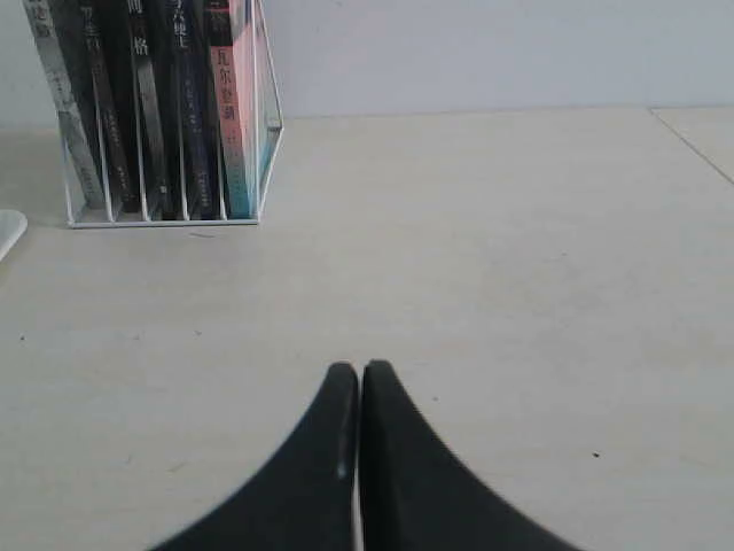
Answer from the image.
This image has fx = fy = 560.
The surface at <78, 82> appears at a camera distance of 43.9 centimetres.
The surface at <142, 60> appears at a camera distance of 40.0 centimetres.
The surface at <323, 524> appears at a camera distance of 6.3 centimetres.
The surface at <677, 447> appears at a camera distance of 29.5 centimetres.
The surface at <413, 338> appears at a camera distance of 36.3 centimetres.
The surface at <607, 498> appears at a camera distance of 27.2 centimetres.
From the lens, the surface at <109, 177> is about 47.7 centimetres away.
